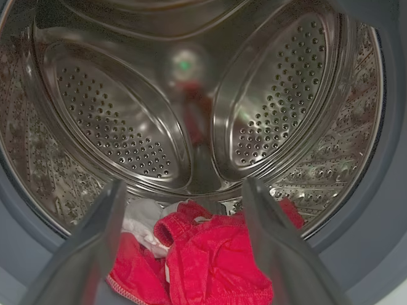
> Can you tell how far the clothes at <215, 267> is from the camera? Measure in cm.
Approximately 27.0 cm.
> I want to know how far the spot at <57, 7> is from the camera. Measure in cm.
The camera is 45.6 cm from the spot at <57, 7>.
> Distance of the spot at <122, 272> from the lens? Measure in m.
Depth: 0.266 m.
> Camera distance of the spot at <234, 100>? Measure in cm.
Depth: 52.0 cm.
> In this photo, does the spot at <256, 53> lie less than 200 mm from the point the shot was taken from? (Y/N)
N
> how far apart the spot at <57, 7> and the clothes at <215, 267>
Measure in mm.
Close to 453 mm.
